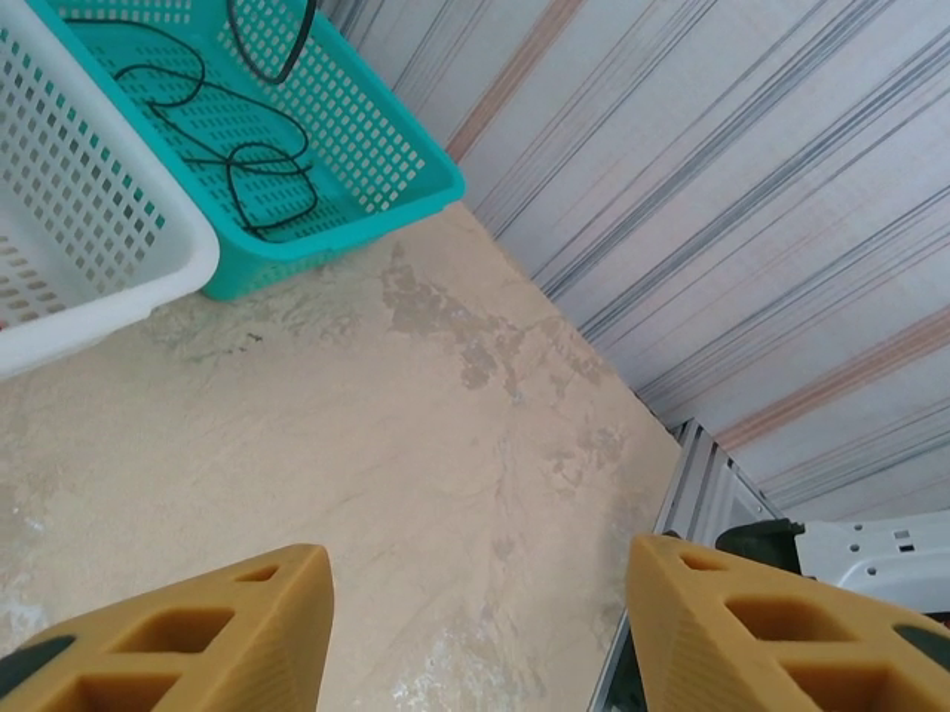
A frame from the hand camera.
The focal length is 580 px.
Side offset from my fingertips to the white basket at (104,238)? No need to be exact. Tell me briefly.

Maybe 22 cm left.

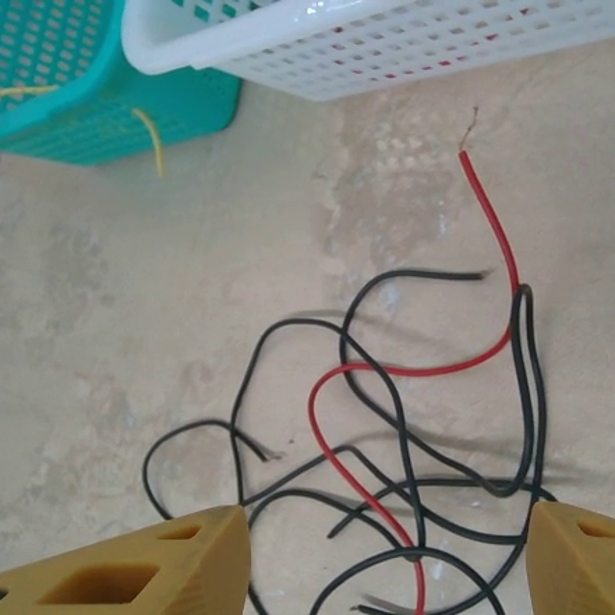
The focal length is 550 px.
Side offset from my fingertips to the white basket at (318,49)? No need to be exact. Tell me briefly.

Maybe 3 cm left.

